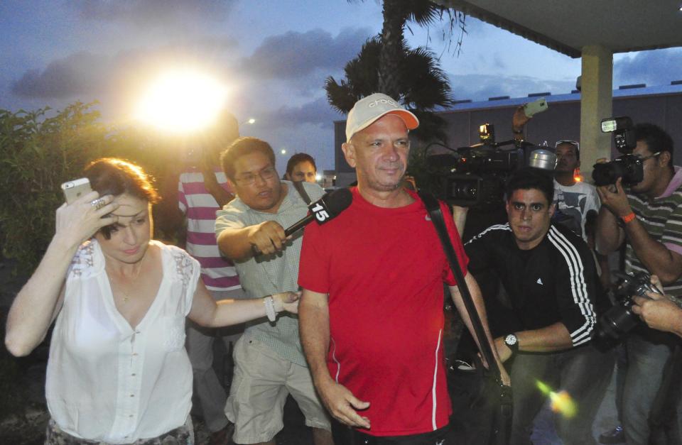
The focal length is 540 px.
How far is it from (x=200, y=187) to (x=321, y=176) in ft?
129

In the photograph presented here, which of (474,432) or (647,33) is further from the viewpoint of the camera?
(647,33)

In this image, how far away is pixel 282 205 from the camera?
359 cm

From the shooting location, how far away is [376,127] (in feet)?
8.51

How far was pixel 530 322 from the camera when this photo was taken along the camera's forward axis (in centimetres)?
355

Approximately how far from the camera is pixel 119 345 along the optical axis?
226 centimetres

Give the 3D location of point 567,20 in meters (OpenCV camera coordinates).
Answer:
(4.79, -4.27, 11.52)

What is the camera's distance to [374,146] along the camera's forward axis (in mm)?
2592

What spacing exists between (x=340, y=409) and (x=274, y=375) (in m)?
1.36

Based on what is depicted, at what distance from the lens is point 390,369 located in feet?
7.92

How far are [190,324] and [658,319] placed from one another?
133 inches

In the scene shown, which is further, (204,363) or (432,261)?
(204,363)

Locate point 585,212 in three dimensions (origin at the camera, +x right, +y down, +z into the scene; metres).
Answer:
(2.74, -0.11, 6.10)

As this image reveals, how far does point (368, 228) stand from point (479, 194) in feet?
2.81

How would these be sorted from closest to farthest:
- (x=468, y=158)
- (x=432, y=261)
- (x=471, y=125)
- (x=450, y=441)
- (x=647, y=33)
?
(x=432, y=261) < (x=468, y=158) < (x=450, y=441) < (x=647, y=33) < (x=471, y=125)

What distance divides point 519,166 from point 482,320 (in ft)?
5.33

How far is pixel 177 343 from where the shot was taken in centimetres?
243

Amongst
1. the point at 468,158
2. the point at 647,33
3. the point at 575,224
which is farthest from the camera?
the point at 647,33

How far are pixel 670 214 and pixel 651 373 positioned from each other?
107cm

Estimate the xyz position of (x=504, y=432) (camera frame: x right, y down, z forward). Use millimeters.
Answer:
(768, 991, 2564)

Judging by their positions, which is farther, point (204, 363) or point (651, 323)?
point (204, 363)

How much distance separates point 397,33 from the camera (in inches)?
553

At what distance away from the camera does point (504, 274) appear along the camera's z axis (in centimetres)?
369
